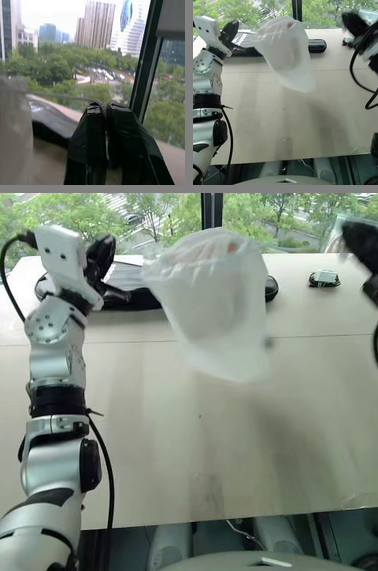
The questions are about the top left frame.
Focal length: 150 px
<question>quick check: point (140, 52) or point (164, 35) closer to cam? Answer in JSON.</question>
<answer>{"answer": "point (164, 35)"}</answer>
<question>Where along the depth axis is point (104, 111), counting from the camera? I need it in centimeters. Answer in JSON.</question>
<answer>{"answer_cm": 9.1}</answer>
<question>Depth-wise, which is further back, point (154, 67) or point (129, 124)? Answer in JSON.</question>
<answer>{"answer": "point (154, 67)"}</answer>
<question>How far back from the lens is point (139, 62)? I need it in centimeters. Answer in JSON.</question>
<answer>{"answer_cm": 76.3}</answer>
